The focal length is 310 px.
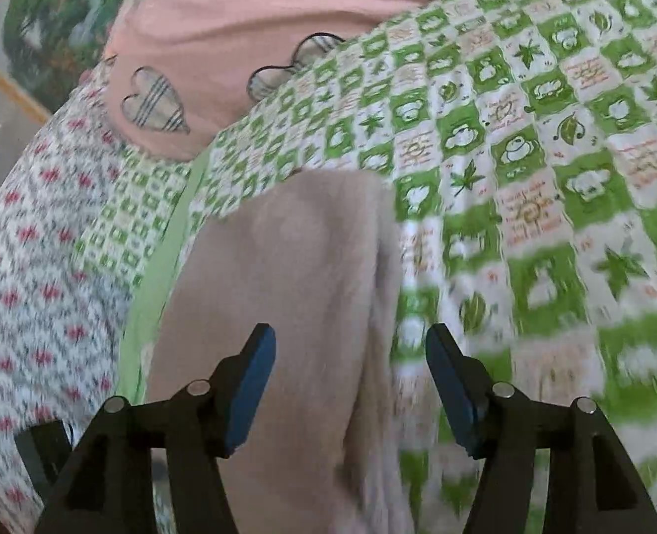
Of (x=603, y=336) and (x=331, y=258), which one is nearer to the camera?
(x=603, y=336)

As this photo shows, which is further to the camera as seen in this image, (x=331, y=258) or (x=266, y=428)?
(x=331, y=258)

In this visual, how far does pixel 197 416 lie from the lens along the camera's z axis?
0.069 m

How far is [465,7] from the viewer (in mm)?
228

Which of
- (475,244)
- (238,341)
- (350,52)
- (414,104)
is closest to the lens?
(475,244)

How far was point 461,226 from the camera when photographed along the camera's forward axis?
178mm

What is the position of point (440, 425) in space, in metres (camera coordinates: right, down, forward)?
(0.054, 0.081, 0.131)

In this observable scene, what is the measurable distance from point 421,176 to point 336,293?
122mm

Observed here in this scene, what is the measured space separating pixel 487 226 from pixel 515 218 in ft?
0.062

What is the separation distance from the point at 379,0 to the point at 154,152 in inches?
25.59

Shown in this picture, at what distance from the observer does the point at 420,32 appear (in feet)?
0.874

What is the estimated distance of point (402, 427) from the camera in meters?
0.146

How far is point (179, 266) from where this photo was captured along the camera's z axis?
48.3cm

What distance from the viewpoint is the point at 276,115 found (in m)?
0.421

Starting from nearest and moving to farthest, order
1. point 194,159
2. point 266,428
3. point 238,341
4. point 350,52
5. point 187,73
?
point 266,428, point 238,341, point 350,52, point 187,73, point 194,159

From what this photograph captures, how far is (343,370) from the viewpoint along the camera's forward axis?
0.131 m

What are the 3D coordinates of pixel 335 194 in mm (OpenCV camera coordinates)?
(4, -45, 189)

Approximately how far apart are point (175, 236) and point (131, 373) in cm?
28.1

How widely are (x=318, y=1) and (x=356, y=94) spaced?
17.9 centimetres

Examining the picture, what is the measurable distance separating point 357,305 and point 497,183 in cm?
11.9

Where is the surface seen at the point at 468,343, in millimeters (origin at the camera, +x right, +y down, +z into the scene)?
(71, 40, 142)

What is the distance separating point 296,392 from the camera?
13.5 centimetres
